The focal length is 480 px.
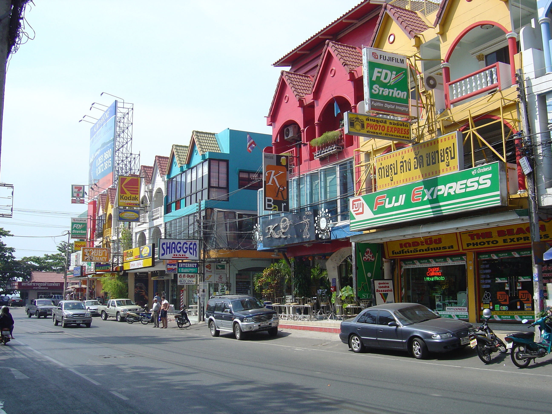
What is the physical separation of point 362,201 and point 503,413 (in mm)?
12792

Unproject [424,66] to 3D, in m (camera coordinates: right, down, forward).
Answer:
(6.32, -5.98, 20.38)

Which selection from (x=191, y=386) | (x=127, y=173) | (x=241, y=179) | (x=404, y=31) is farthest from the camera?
(x=127, y=173)

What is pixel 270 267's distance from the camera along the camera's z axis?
28844 millimetres

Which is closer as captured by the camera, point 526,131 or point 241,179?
point 526,131

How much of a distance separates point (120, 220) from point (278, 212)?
20.6 m

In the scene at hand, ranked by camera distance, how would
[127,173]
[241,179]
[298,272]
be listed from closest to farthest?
[298,272], [241,179], [127,173]

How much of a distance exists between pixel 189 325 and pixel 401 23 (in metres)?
19.8

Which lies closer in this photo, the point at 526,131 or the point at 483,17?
the point at 526,131

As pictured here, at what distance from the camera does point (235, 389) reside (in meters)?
9.47

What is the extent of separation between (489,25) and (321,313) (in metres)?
15.2

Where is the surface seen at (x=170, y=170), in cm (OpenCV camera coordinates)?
(-912, -314, 4141)

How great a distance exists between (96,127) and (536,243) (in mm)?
69344

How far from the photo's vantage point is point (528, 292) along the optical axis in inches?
647

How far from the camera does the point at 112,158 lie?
61.7 metres

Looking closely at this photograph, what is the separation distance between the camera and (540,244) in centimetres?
1380

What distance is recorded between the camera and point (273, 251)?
90.9 ft

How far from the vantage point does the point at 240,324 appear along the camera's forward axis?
20359 mm

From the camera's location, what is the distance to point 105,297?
5684cm

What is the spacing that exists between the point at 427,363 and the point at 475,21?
39.9 ft

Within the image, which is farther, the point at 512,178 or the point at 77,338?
the point at 77,338

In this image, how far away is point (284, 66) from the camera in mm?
30875

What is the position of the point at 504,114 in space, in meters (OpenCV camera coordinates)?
(7.62, -3.08, 15.94)
